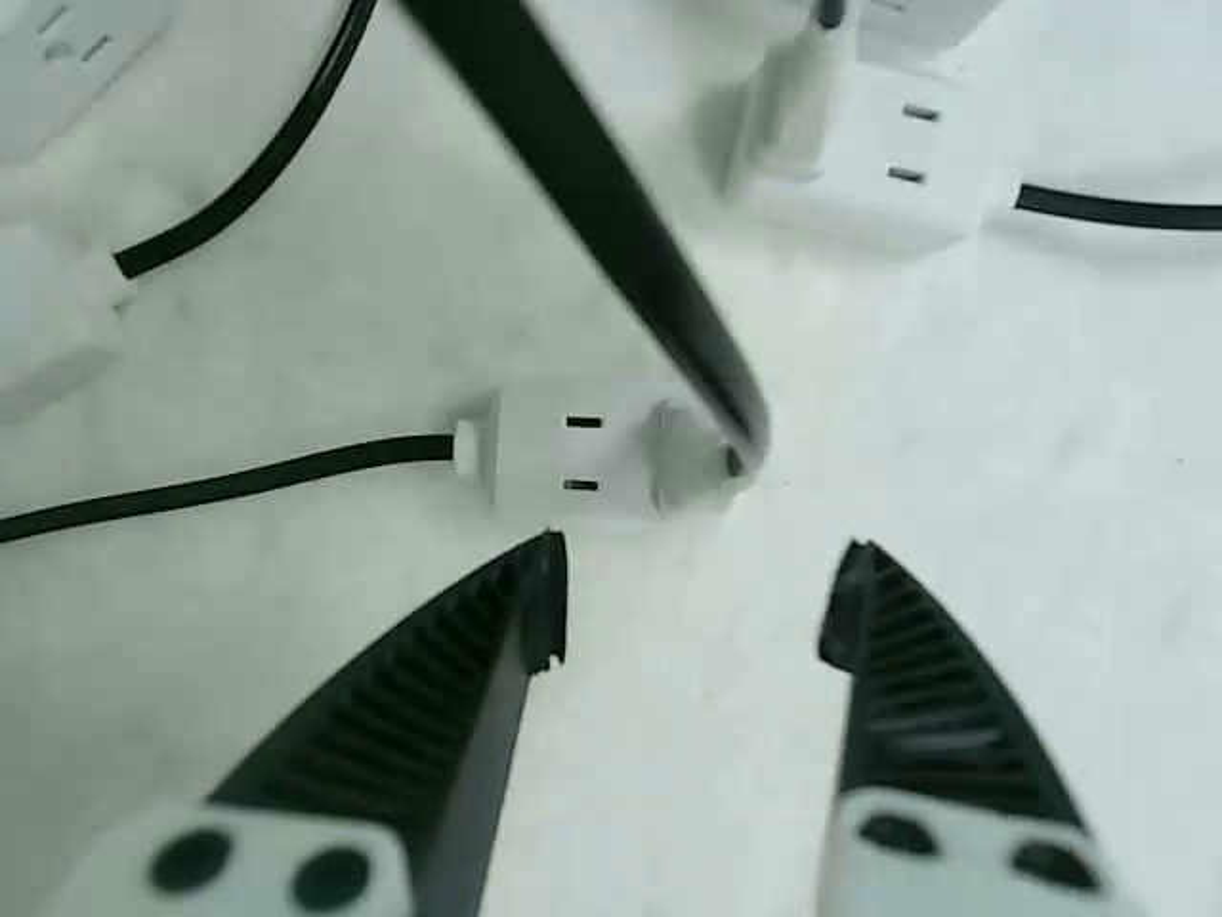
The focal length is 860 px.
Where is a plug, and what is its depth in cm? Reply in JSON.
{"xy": [604, 453], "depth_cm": 16.2}
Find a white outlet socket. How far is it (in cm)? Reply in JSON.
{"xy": [65, 48], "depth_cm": 16.3}
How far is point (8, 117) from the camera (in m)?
0.165
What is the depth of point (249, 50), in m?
0.177
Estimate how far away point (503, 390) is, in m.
0.167
